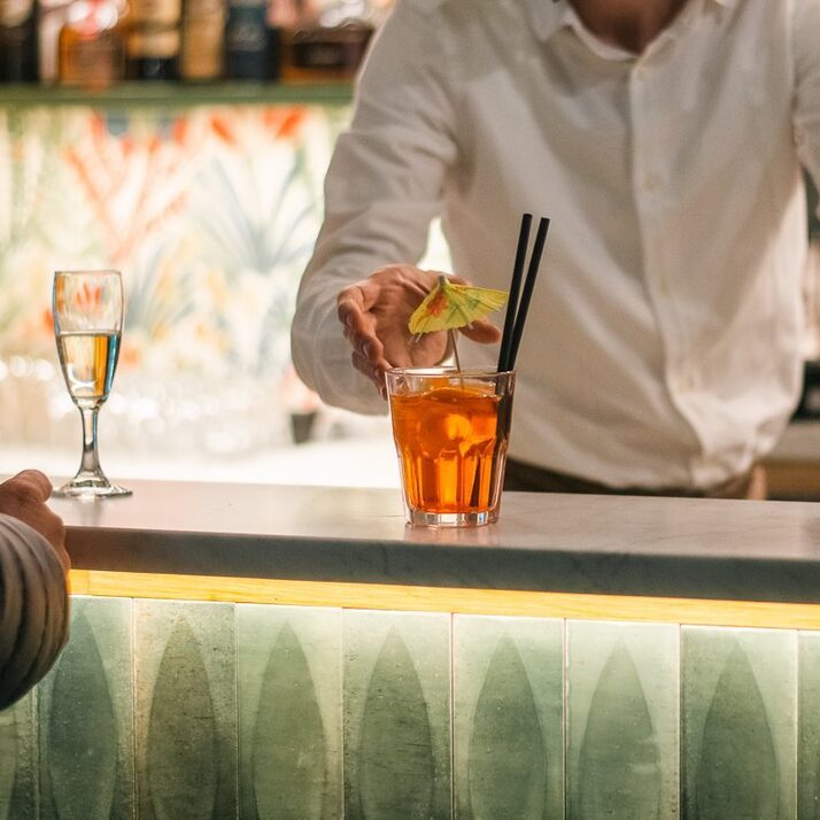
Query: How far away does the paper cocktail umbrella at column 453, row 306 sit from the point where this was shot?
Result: The depth is 1.58 m.
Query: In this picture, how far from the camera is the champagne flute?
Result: Somewhere near 1.77 m.
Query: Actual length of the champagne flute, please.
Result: Looks like 0.17 m.
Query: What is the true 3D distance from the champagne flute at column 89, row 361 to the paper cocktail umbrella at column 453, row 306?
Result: Just about 0.34 m.
